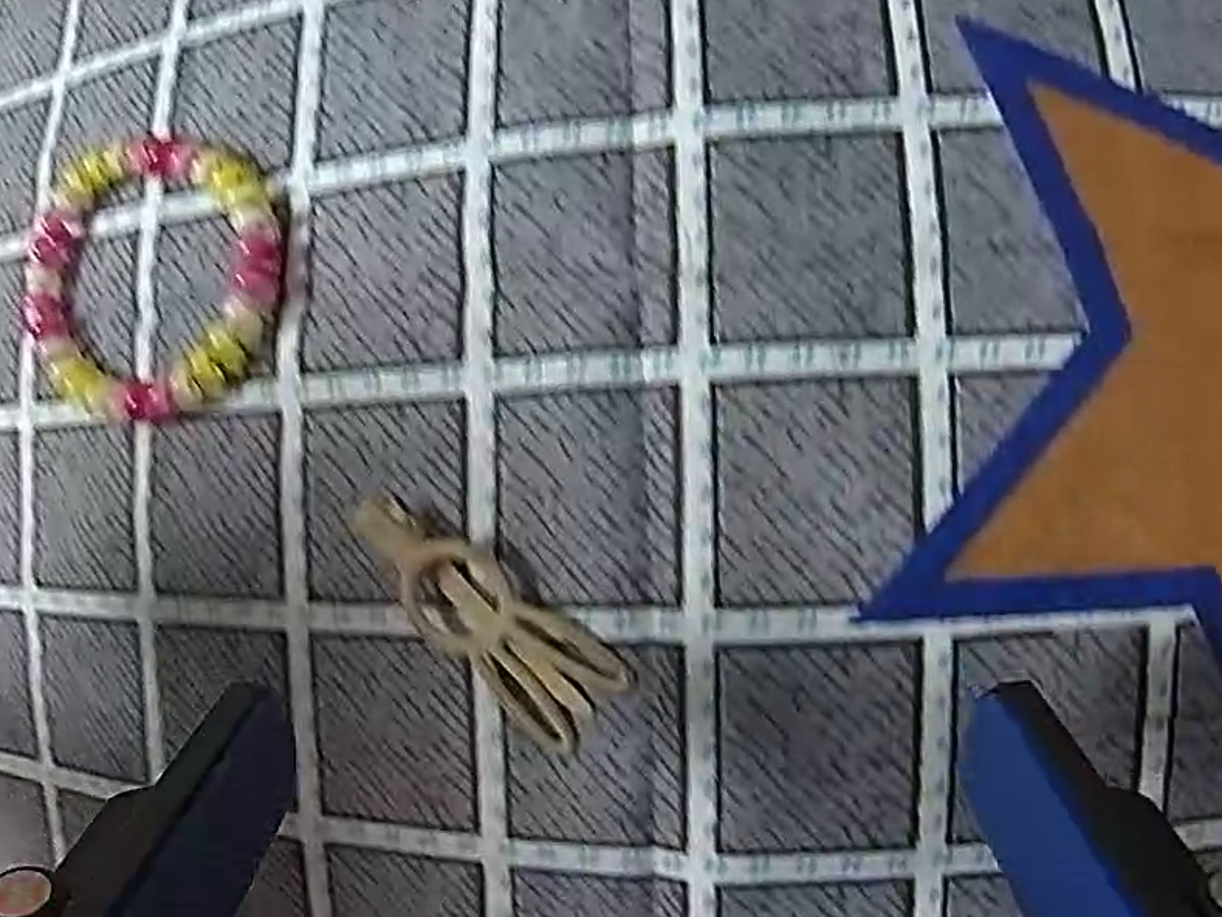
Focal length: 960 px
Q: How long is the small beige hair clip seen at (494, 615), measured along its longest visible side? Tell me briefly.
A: Probably 5.8 cm.
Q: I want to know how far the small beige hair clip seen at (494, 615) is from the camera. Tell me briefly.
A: Its depth is about 16.3 cm.
